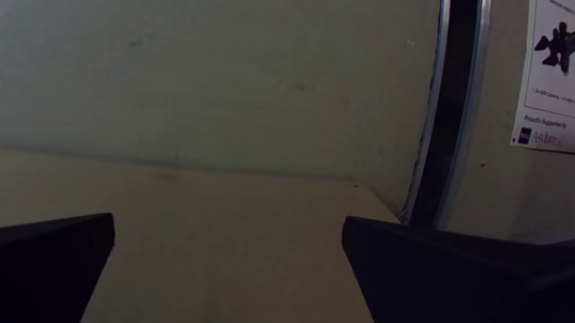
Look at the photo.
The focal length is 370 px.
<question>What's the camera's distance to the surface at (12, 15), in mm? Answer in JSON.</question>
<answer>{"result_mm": 437}</answer>
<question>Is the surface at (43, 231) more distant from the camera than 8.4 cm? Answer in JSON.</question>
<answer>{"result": false}</answer>
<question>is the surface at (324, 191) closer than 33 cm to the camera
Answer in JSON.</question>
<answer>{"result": false}</answer>
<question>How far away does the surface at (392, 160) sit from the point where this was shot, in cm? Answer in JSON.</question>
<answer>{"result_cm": 62.5}</answer>
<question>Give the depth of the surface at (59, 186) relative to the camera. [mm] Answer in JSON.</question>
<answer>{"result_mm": 404}</answer>
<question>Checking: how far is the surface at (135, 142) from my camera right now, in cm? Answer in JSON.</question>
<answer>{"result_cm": 53.9}</answer>
